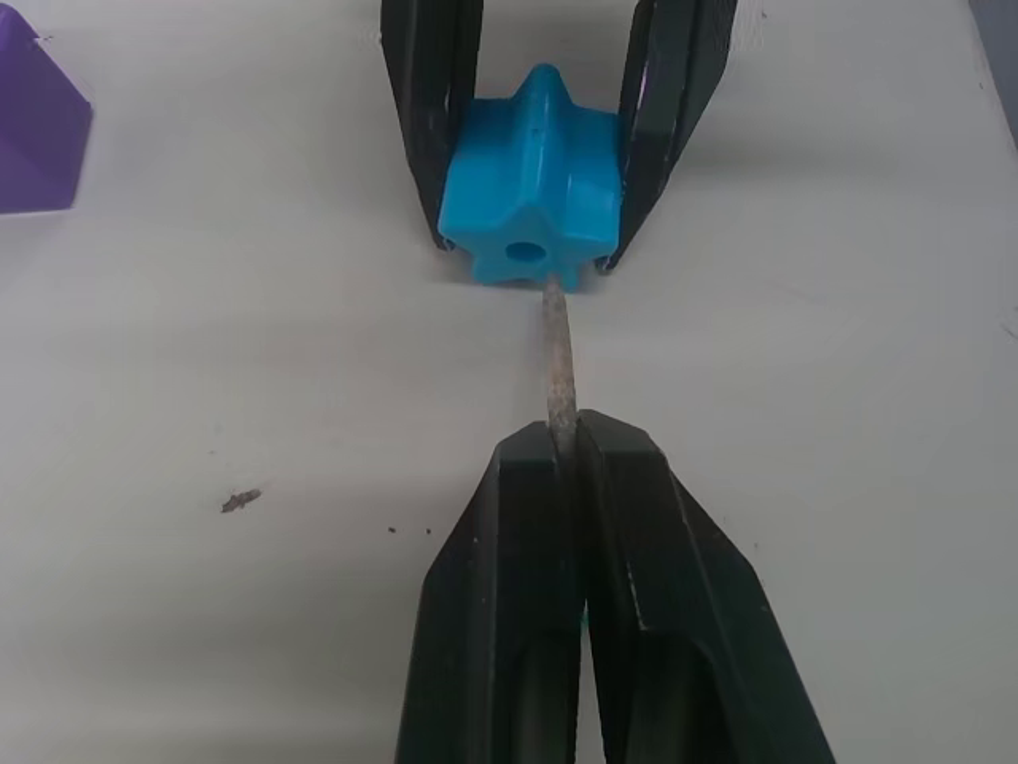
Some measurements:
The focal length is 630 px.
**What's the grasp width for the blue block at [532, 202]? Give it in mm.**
31 mm.

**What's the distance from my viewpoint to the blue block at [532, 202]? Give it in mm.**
103 mm.

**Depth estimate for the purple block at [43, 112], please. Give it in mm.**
131 mm.

